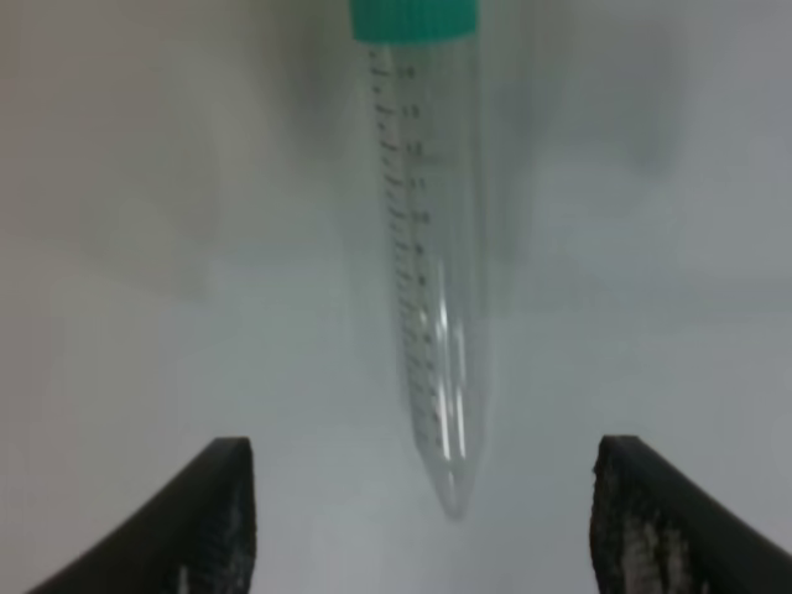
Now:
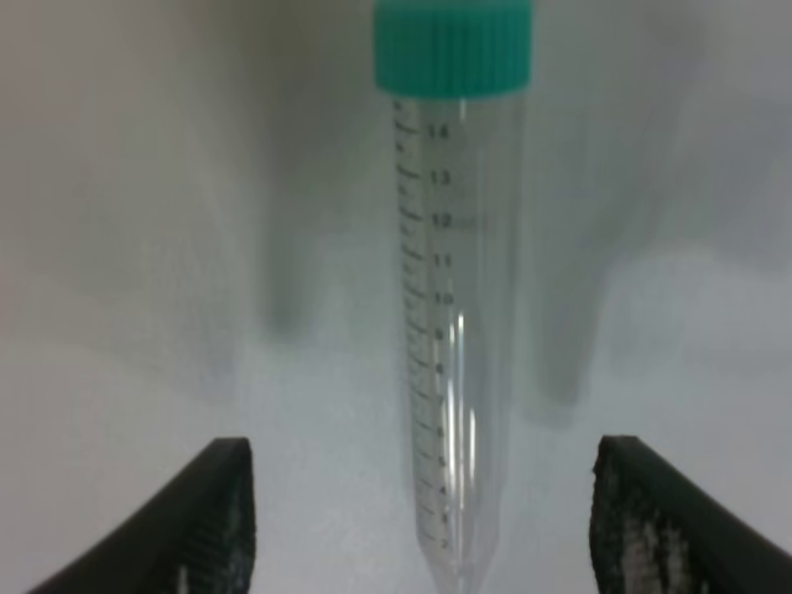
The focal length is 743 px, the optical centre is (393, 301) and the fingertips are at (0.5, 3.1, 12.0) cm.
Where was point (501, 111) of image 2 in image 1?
[456, 52]
